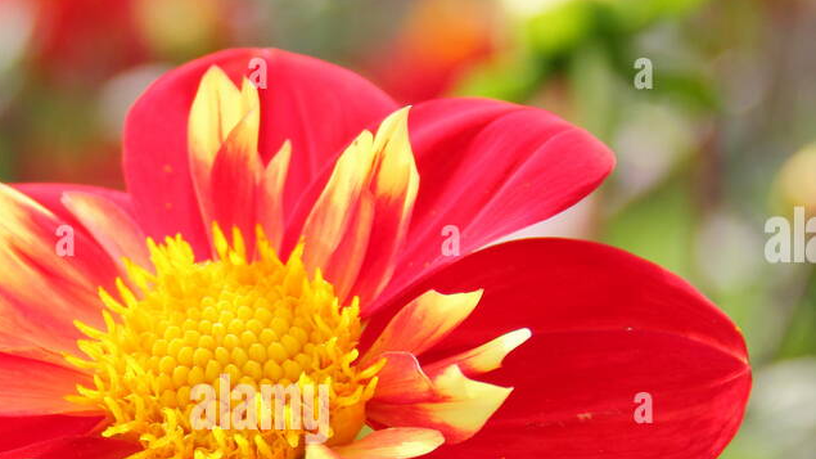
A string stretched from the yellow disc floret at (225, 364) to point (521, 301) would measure 0.03m.
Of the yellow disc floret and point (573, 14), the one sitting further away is point (573, 14).
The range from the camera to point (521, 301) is 0.23m.
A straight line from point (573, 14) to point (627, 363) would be 0.10m long.
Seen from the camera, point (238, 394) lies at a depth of 0.23m.
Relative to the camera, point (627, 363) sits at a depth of 0.23m.
